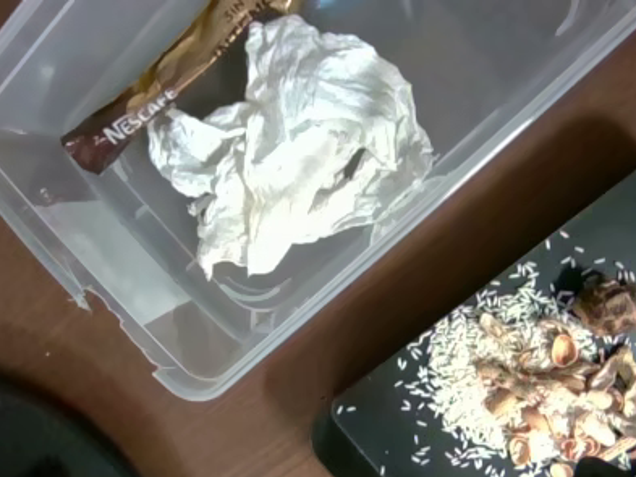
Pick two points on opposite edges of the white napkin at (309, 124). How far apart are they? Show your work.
Real size ≈ 14.7 cm
Endpoints: (175, 188), (403, 80)
Apparent size = √((403 - 175)² + (188 - 80)²) = 252 px
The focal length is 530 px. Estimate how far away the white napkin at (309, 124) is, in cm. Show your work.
Distance = focal length × real size / apparent size = 530 × 14.7 / 252 = 30.9 cm
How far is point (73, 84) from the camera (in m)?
0.292
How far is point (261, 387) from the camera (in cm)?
35.5
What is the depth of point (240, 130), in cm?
29.4
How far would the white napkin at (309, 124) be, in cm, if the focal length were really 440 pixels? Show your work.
Distance = focal length × real size / apparent size = 440 × 14.7 / 252 = 25.7 cm
